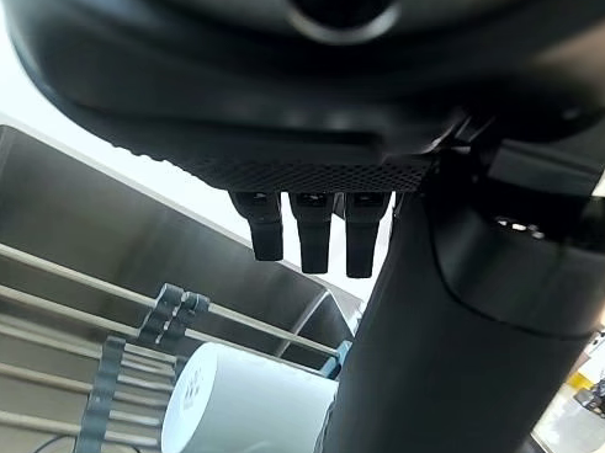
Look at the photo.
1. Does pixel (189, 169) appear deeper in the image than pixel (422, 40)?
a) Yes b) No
a
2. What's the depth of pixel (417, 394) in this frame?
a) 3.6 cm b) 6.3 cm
b
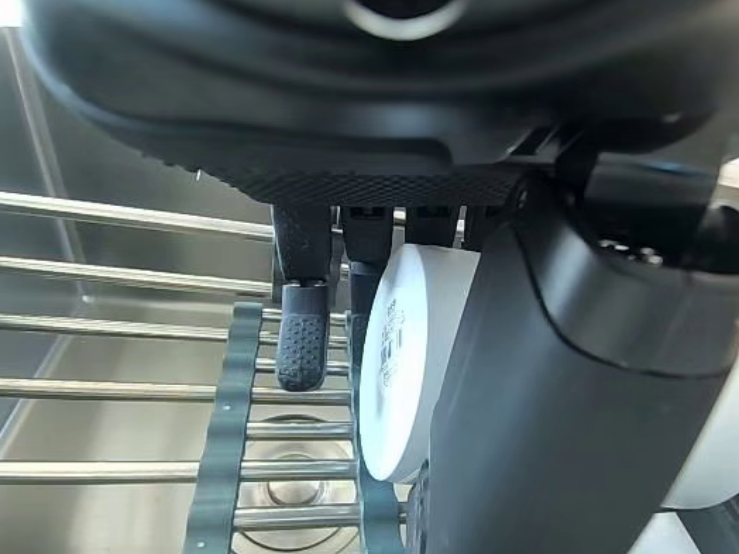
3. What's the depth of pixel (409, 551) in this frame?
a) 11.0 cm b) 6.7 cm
a
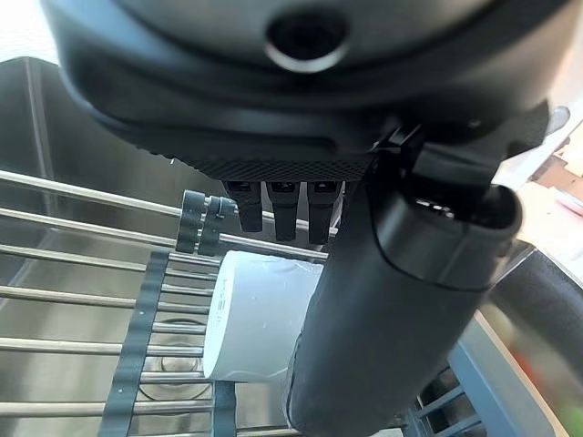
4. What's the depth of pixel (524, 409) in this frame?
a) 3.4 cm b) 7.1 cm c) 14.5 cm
c
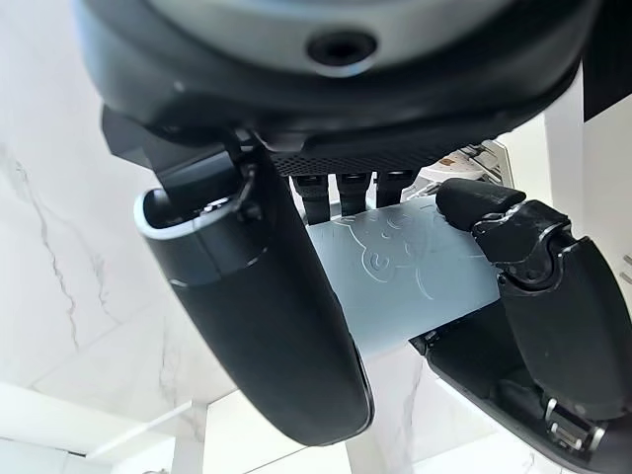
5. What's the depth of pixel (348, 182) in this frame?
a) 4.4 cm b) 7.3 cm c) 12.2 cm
c
